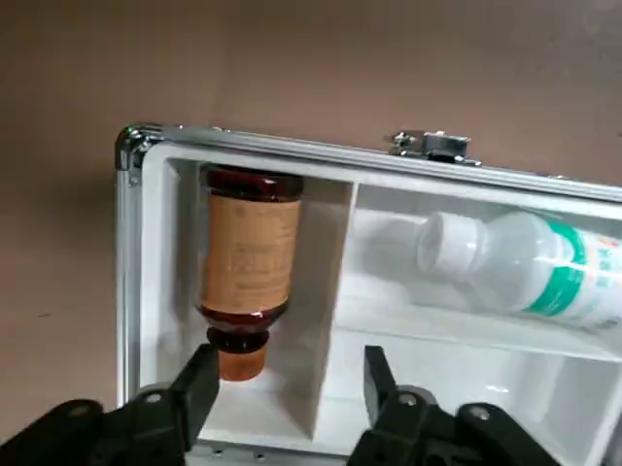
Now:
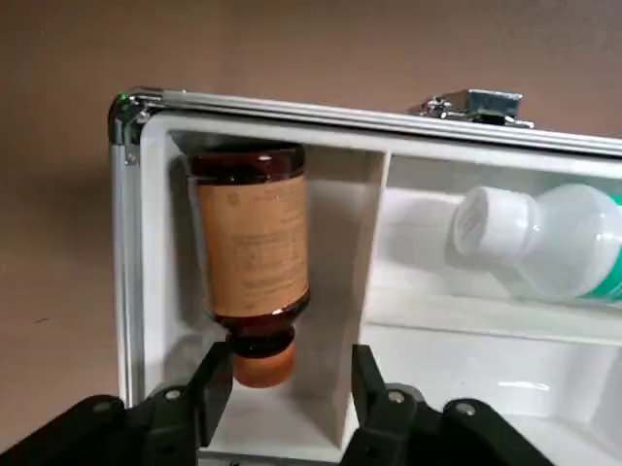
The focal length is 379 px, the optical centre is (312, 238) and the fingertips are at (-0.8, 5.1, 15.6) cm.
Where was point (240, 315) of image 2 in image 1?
[229, 312]
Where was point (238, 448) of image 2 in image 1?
[219, 435]
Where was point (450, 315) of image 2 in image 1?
[412, 322]
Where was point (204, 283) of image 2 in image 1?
[199, 282]
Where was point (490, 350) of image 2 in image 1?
[452, 356]
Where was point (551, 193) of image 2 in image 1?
[499, 219]
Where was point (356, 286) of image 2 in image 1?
[329, 294]
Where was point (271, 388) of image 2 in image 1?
[247, 382]
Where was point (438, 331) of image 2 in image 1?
[403, 337]
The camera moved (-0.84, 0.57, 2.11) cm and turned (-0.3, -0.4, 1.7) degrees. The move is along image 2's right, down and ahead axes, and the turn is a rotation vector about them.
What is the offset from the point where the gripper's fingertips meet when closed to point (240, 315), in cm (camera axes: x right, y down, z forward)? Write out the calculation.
Same point in image 1: (229, 312)
Lens distortion: small
Without the rotation = (229, 312) rotated by (0.3, 0.4, -1.7) degrees = (234, 312)
Parallax in x = 234 - 240 = -6 px, too small to triangulate
Depth by eye ≈ 13.2 cm
Right of the camera = (x - centre x) · depth / focal length = (240 - 312) · 13.2 / 379 = -2.5 cm
Down from the camera = (y - centre y) · depth / focal length = (315 - 238) · 13.2 / 379 = 2.7 cm
From the fingertips = (right, down, depth) - fingertips = (-2.5, 2.7, 13.2) - (-0.8, 5.1, 15.6) = (-1.7, -2.4, -2.4) cm
If I closed now, would that point be between the fingertips? no
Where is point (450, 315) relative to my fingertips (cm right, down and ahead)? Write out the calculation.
Same point in image 1: (412, 322)
Lens distortion: small
Without the rotation = (412, 322) rotated by (0.3, 0.4, -1.7) degrees = (417, 317)
Parallax in x = 417 - 450 = -33 px
Pixels from centre = 417 - 312 = 105 px
Depth = (focal length · move right - pixels from centre · move ahead) / parallax = (379 · (-0.84) - 105 · 2.11) / (-33) = (-318.36 - 221.55) / (-33) = -539.91 / (-33) = 16.4 cm
Right of the camera = (x - centre x) · depth / focal length = (450 - 312) · 16.4 / 379 = 6.0 cm
Down from the camera = (y - centre y) · depth / focal length = (315 - 238) · 16.4 / 379 = 3.3 cm
From the fingertips = (right, down, depth) - fingertips = (6.0, 3.3, 16.4) - (-0.8, 5.1, 15.6) = (6.8, -1.8, 0.8) cm
If I closed now, would that point be between the fingertips? no
